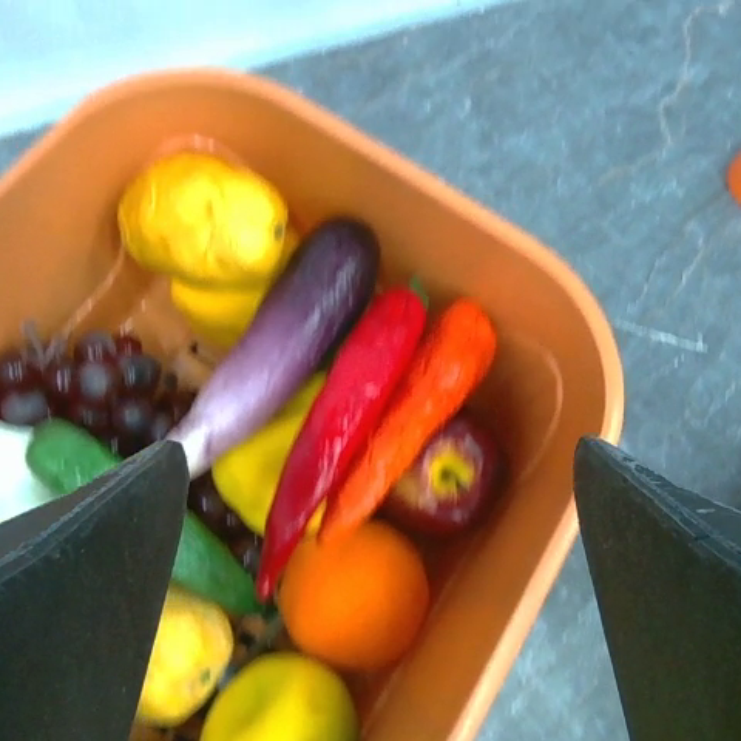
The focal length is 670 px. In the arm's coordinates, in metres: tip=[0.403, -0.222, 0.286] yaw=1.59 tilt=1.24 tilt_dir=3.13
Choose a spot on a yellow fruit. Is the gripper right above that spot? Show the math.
Yellow fruit: pixel (283, 701)
Where the gripper would land: (347, 533)
Offset right in the image ~ -0.025 m
Offset up in the image ~ -0.070 m
Image right, in the arm's axes = (cos(yaw), sin(yaw)) = (cos(1.59), sin(1.59)) = (-0.019, 1.000)
Image up, in the arm's axes = (-sin(yaw), cos(yaw)) = (-1.000, -0.019)
Move = offset right * image right + offset up * image up = -0.025 * (-0.019, 1.000) + (-0.070) * (-1.000, -0.019) = (0.070, -0.024) m
New position = tip + move = (0.403, -0.222) + (0.070, -0.024) = (0.473, -0.246) m
Distance to move = sqrt(0.070**2 + (-0.024)**2) = 0.074 m
Lined up (within 0.02 m)? 0.074 >= 0.02, so no
